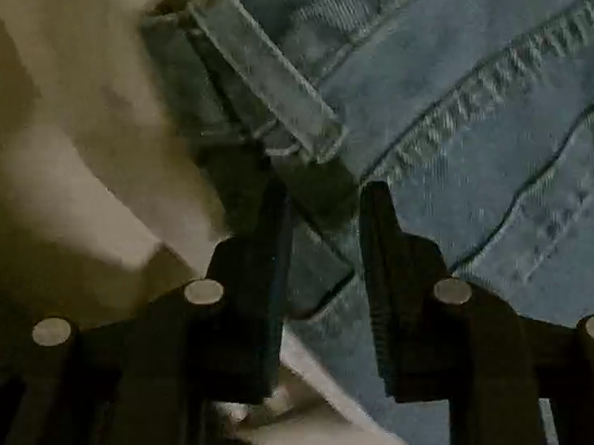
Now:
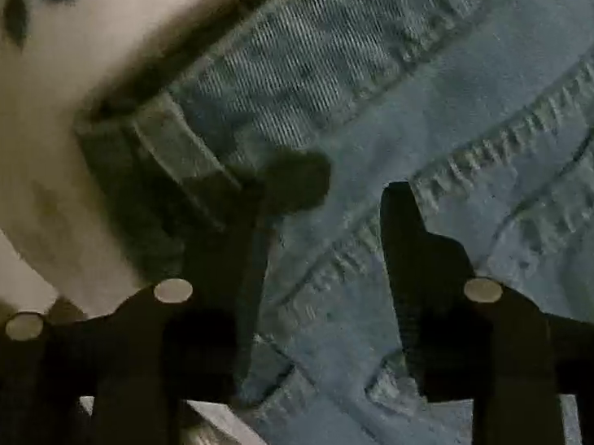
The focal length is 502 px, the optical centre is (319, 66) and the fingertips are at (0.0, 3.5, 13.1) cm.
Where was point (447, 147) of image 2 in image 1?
[507, 36]
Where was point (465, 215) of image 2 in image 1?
[529, 111]
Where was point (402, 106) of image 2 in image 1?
out of view
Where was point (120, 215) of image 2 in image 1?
[180, 103]
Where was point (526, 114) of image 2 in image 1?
[586, 2]
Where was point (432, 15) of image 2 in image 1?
out of view
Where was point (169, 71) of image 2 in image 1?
out of view
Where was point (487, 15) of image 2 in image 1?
out of view
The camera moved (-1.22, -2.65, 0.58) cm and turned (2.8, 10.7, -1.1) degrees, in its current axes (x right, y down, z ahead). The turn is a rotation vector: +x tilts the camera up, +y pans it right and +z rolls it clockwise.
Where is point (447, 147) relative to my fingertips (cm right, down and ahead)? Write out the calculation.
In image 1: (507, 36)
Lens distortion: small
With the camera's turn undone = (507, 36) rotated by (-2.8, -10.7, 1.1) degrees = (406, 64)
Disparity in y = 64 - 147 = -83 px
Pixels from centre = 64 - 66 = -2 px
Depth = (focal length * move down - pixels from centre * move ahead) / disparity = (502 * (-2.65) - (-2) * 0.58) / (-83) = (-1330.3 - (-1.16)) / (-83) = -1329.14 / (-83) = 16.0 cm
Right of the camera ≈ 4.2 cm
Down from the camera ≈ 2.7 cm
From the fingertips = (right, down, depth) - fingertips = (4.2, 2.7, 16.0) - (0.0, 3.5, 13.1) = (4.2, -0.8, 2.9) cm
Would the fingertips close on that exact spot? no
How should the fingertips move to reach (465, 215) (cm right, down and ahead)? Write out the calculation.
In image 1: (529, 111)
Lens distortion: too large to triangulate
Estimated depth ≈ 16.1 cm
Right of the camera ≈ 5.0 cm
Down from the camera ≈ 5.1 cm
From the fingertips = (right, down, depth) - fingertips = (5.0, 5.1, 16.1) - (0.0, 3.5, 13.1) = (5.0, 1.6, 3.0) cm
Would the fingertips close on that exact spot? no
